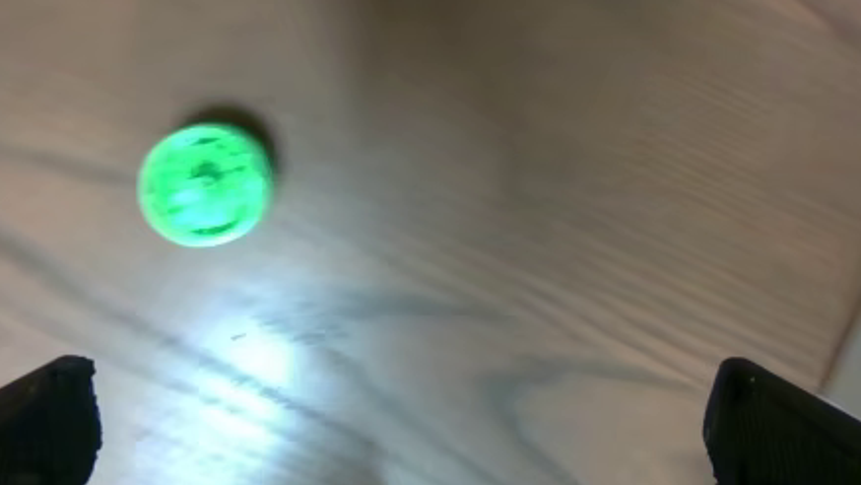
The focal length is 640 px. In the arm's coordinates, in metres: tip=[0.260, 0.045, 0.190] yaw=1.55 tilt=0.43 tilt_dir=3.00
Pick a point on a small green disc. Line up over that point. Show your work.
Small green disc: pixel (205, 182)
Going straight down, the gripper lands at: (365, 227)
Gap right in the picture ≈ -0.068 m
Gap up in the picture ≈ 0.021 m
Picture right, in the arm's axes = (cos(yaw), sin(yaw)) = (cos(1.55), sin(1.55)) = (0.021, 1.000)
Picture up, in the arm's axes = (-sin(yaw), cos(yaw)) = (-1.000, 0.021)
Move = gap right × picture right + gap up × picture up = -0.068 × (0.021, 1.000) + 0.021 × (-1.000, 0.021) = (-0.022, -0.068) m
Goal = tip + move = (0.260, 0.045) + (-0.022, -0.068) = (0.238, -0.023) m
Distance to move = √((-0.022)² + (-0.068)²) = 0.071 m
Lined up to begin with (within 0.02 m)? 0.071 ≥ 0.02, so no
